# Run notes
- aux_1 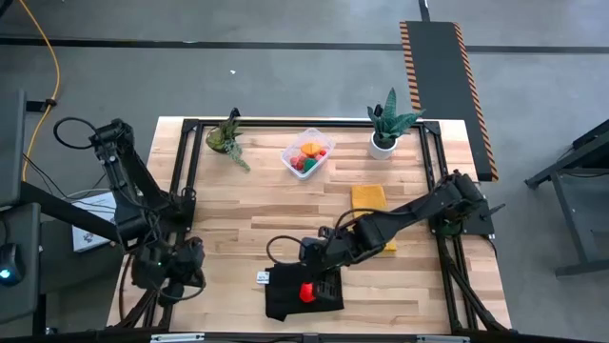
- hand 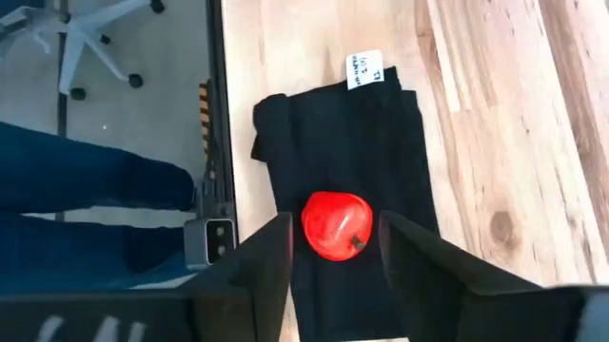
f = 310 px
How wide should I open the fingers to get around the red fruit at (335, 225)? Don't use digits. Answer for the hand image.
Six centimetres.

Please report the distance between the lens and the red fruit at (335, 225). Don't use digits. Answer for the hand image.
Twenty-four centimetres.

